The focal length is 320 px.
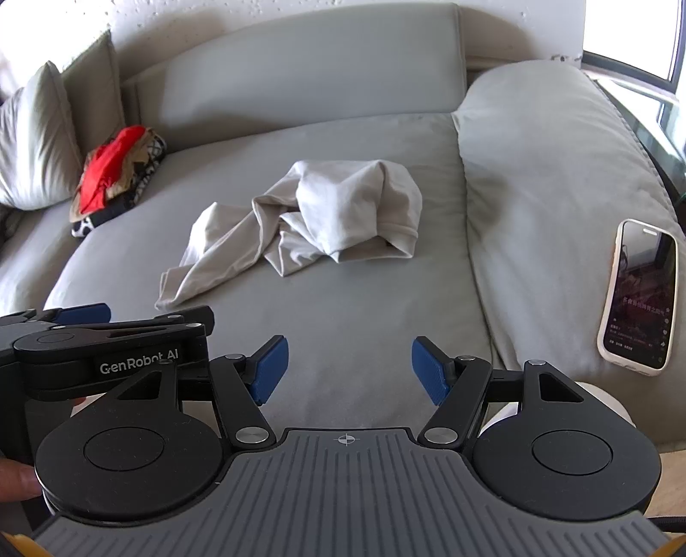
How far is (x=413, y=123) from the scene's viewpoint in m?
0.532

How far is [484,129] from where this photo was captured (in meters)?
0.443

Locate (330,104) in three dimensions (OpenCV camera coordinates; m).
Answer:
(-0.041, -0.352, 0.596)

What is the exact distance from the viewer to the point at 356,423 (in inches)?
8.91

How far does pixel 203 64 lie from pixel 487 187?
27.44 inches

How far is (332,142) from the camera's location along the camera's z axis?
53.3cm

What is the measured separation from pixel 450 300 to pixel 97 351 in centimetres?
27.9

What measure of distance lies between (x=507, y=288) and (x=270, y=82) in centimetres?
62.4

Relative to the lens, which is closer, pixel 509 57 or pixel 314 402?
pixel 314 402

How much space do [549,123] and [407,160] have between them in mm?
235

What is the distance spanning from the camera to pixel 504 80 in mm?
465

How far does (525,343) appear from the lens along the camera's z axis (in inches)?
9.86

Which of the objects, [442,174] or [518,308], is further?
[442,174]

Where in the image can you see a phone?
(639,295)

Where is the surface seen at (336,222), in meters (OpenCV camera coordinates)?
(-0.013, -0.048, 0.296)

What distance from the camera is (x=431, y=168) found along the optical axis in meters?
0.446

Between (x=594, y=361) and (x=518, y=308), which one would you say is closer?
(x=594, y=361)

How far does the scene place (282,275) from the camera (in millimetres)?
349
